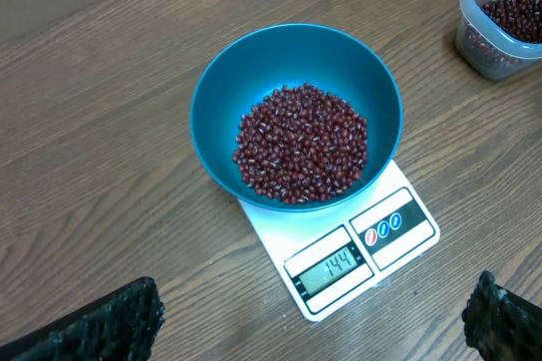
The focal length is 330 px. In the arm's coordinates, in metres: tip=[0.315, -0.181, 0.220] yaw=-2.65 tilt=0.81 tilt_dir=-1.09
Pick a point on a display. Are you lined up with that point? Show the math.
Display: pixel (329, 270)
Spot straight below the gripper: (315, 299)
Offset right in the picture: about 0.013 m
Offset up in the picture: about 0.026 m
Picture right, in the arm's axes = (cos(yaw), sin(yaw)) = (cos(-2.65), sin(-2.65)) = (-0.882, -0.472)
Picture up, in the arm's axes = (-sin(yaw), cos(yaw)) = (0.472, -0.882)
Move = offset right * picture right + offset up * picture up = 0.013 * (-0.882, -0.472) + 0.026 * (0.472, -0.882) = (0.001, -0.029) m
Target = tip + move = (0.315, -0.181) + (0.001, -0.029) = (0.316, -0.210) m
Distance to move = sqrt(0.001^2 + (-0.029)^2) = 0.029 m
Lined up (within 0.02 m)? 0.029 >= 0.02, so no
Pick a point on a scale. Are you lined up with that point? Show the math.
Scale: pixel (337, 247)
Spot straight below the gripper: (315, 299)
Offset right in the picture: about 0.021 m
Offset up in the picture: about 0.047 m
Picture right, in the arm's axes = (cos(yaw), sin(yaw)) = (cos(-2.65), sin(-2.65)) = (-0.882, -0.472)
Picture up, in the arm's axes = (-sin(yaw), cos(yaw)) = (0.472, -0.882)
Move = offset right * picture right + offset up * picture up = 0.021 * (-0.882, -0.472) + 0.047 * (0.472, -0.882) = (0.004, -0.051) m
Target = tip + move = (0.315, -0.181) + (0.004, -0.051) = (0.319, -0.232) m
Distance to move = sqrt(0.004^2 + (-0.051)^2) = 0.051 m
Lined up (within 0.02 m)? 0.051 >= 0.02, so no
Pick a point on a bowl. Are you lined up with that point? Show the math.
Bowl: pixel (293, 54)
Spot straight below the gripper: (315, 299)
Offset right in the picture: about -0.024 m
Offset up in the picture: about 0.217 m
Picture right, in the arm's axes = (cos(yaw), sin(yaw)) = (cos(-2.65), sin(-2.65)) = (-0.882, -0.472)
Picture up, in the arm's axes = (-sin(yaw), cos(yaw)) = (0.472, -0.882)
Move = offset right * picture right + offset up * picture up = -0.024 * (-0.882, -0.472) + 0.217 * (0.472, -0.882) = (0.124, -0.180) m
Target = tip + move = (0.315, -0.181) + (0.124, -0.180) = (0.439, -0.361) m
Distance to move = sqrt(0.124^2 + (-0.180)^2) = 0.219 m
Lined up (within 0.02 m)? 0.219 >= 0.02, so no
